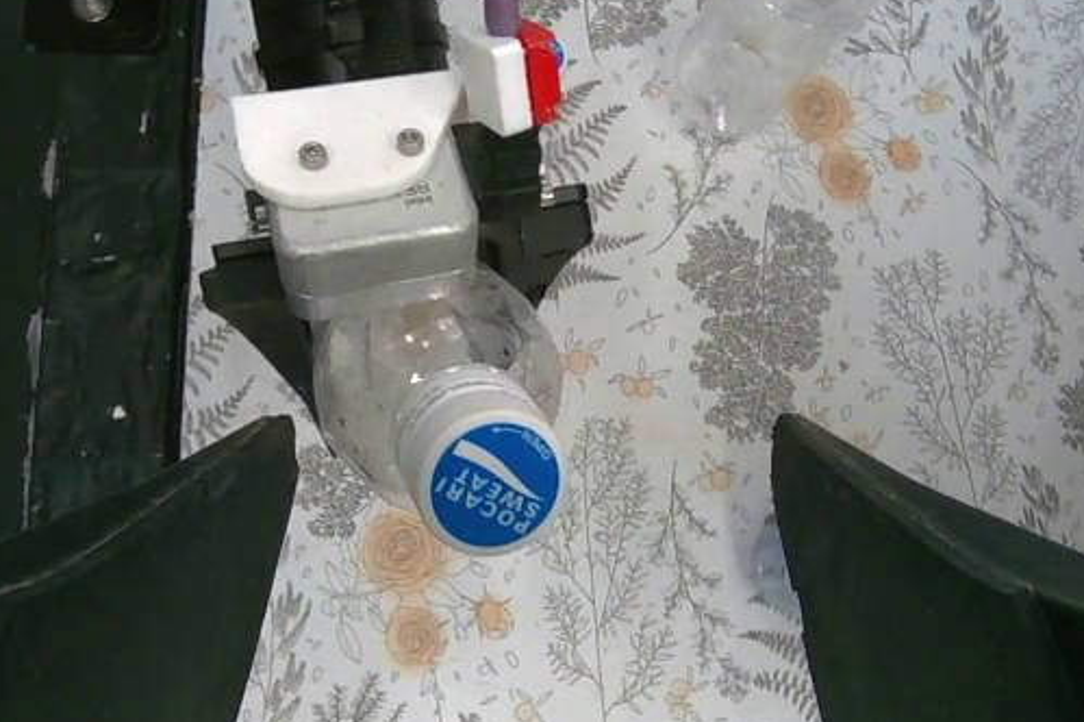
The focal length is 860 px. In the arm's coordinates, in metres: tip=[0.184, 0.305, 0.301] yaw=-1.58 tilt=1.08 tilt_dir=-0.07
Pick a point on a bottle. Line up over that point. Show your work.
Bottle: at (439, 392)
Where the gripper would land: (527, 440)
Gap right in the picture ~ -0.017 m
Gap up in the picture ~ 0.010 m
Picture right, in the arm's axes = (cos(yaw), sin(yaw)) = (cos(-1.58), sin(-1.58)) = (-0.009, -1.000)
Picture up, in the arm's axes = (-sin(yaw), cos(yaw)) = (1.000, -0.009)
Move = gap right * picture right + gap up * picture up = -0.017 * (-0.009, -1.000) + 0.010 * (1.000, -0.009) = (0.010, 0.017) m
Goal = tip + move = (0.184, 0.305) + (0.010, 0.017) = (0.194, 0.322) m
Length of the move = sqrt(0.010**2 + 0.017**2) = 0.01972 m
Lined up already (within 0.02 m)? 0.01972 < 0.02, so yes
